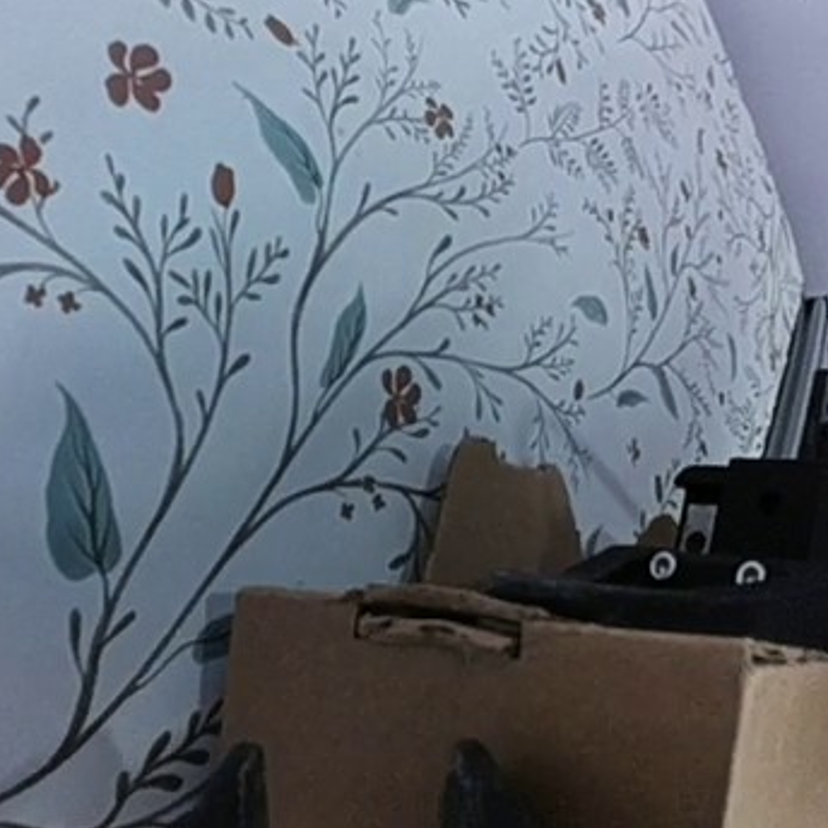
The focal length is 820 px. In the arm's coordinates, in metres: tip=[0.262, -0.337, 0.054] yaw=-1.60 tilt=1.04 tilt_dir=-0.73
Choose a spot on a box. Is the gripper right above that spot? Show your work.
Box: pixel (677, 764)
Going straight down, the gripper lands at: (122, 722)
Gap right in the picture ≈ 0.007 m
Gap up in the picture ≈ 0.004 m
Picture right, in the arm's axes = (cos(yaw), sin(yaw)) = (cos(-1.60), sin(-1.60)) = (-0.029, -1.000)
Picture up, in the arm's axes = (-sin(yaw), cos(yaw)) = (1.000, -0.029)
Move = gap right × picture right + gap up × picture up = 0.007 × (-0.029, -1.000) + 0.004 × (1.000, -0.029) = (0.004, -0.007) m
Target = tip + move = (0.262, -0.337) + (0.004, -0.007) = (0.266, -0.344) m
Distance to move = √(0.004² + (-0.007)²) = 0.008 m
Lined up (within 0.02 m)? 0.008 < 0.02, so yes
